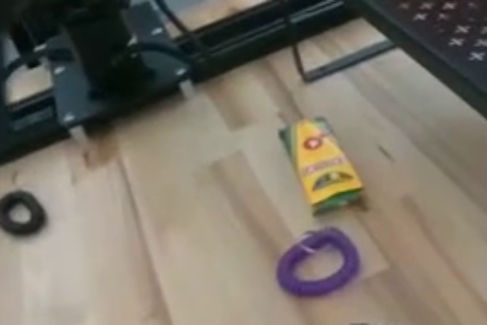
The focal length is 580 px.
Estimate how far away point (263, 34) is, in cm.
55.6
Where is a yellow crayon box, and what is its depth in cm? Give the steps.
Location: (326, 173)
Opposite edges: (298, 176), (345, 155)
Apparent size = √((345 - 298)² + (176 - 155)²) = 51 px
True size ≈ 3.6 cm
Distance from the camera = focal length × true size / apparent size = 580 × 3.6 / 51 = 40.9 cm
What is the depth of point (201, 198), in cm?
43.3
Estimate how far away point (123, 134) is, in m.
0.519
